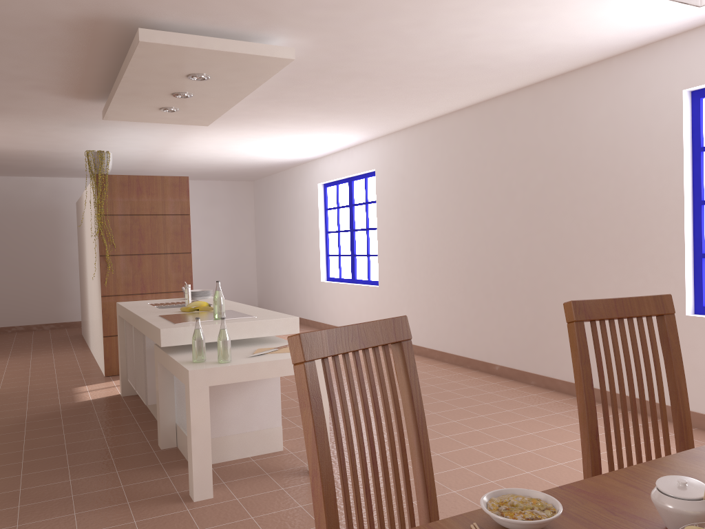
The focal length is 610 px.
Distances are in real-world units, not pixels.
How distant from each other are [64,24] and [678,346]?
11.1ft

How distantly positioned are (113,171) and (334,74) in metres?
6.15

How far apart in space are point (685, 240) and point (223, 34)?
315cm

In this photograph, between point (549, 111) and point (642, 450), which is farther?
point (549, 111)

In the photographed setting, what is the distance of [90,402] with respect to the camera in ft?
16.5

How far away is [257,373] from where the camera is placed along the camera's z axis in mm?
3113

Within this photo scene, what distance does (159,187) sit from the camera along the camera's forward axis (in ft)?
20.5

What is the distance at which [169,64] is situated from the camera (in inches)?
146

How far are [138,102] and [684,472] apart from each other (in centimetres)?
440

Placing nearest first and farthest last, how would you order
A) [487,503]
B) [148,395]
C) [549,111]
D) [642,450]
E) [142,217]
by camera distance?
[487,503] < [642,450] < [148,395] < [549,111] < [142,217]

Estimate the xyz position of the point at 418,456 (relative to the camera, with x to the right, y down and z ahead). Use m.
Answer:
(0.15, 0.42, 1.35)

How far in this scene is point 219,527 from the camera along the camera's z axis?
8.84ft

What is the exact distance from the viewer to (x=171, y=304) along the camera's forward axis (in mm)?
4911

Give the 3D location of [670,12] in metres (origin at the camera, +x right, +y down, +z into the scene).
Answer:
(1.82, -1.44, 3.49)

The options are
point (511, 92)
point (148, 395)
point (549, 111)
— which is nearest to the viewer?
point (148, 395)

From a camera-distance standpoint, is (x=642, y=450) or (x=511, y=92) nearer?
(x=642, y=450)

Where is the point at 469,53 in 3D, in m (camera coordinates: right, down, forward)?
(0.79, -1.43, 4.13)

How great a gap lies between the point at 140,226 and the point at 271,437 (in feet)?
10.9

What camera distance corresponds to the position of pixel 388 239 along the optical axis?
720cm

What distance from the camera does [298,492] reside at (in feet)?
10.0

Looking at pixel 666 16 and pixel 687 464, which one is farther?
pixel 666 16

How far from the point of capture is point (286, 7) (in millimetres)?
3238

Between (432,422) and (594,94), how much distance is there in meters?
2.65
